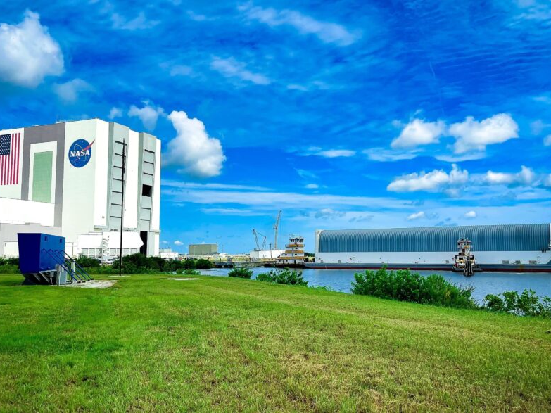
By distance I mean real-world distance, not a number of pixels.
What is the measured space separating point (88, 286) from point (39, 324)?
13932 millimetres

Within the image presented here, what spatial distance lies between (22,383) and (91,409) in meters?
1.57

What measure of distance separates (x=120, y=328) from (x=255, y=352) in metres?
4.00

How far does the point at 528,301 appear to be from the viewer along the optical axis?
17.0m

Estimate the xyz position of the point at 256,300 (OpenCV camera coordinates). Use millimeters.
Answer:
(-668, 3282, 15680)

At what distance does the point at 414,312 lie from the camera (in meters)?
14.1

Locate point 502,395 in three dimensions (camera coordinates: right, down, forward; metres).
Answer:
(2.89, 2.41, 5.87)

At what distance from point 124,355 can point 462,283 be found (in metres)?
62.8

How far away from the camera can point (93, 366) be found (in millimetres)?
6987

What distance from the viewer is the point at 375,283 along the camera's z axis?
22.6 m

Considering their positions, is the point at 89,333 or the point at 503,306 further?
the point at 503,306

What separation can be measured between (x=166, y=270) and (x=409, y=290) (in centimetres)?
4155

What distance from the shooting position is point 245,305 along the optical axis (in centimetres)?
1440

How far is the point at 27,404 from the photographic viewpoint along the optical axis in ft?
18.0

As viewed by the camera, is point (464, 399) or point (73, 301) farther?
point (73, 301)

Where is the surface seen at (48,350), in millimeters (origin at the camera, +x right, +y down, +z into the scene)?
(-4072, 2584, 7995)

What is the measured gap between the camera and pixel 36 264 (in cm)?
2340

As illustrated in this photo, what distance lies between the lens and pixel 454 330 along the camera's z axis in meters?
10.3

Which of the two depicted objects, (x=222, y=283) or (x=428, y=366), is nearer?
(x=428, y=366)

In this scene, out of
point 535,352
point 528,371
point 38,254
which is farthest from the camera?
point 38,254

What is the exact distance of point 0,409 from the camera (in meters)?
5.27

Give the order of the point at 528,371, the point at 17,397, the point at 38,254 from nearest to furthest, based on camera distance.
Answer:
the point at 17,397, the point at 528,371, the point at 38,254

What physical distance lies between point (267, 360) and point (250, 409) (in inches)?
77.8
